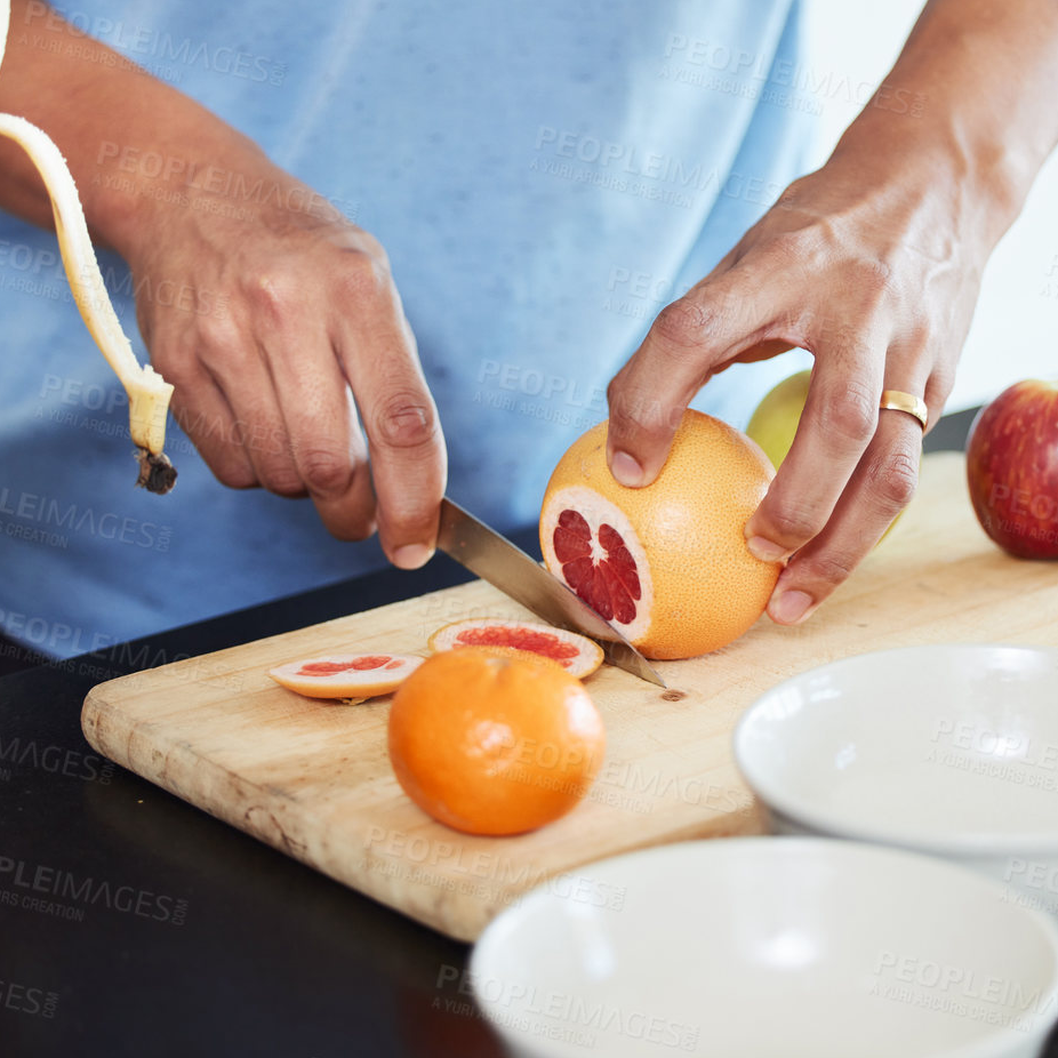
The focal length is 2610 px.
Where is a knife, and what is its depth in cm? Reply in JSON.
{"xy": [531, 586], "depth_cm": 96.6}
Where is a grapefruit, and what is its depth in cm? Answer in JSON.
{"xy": [663, 538], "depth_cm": 93.6}
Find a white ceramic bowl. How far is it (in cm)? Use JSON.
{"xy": [1009, 769], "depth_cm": 81.6}
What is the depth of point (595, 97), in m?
1.12
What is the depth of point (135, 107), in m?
0.95
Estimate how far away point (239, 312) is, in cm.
91.8
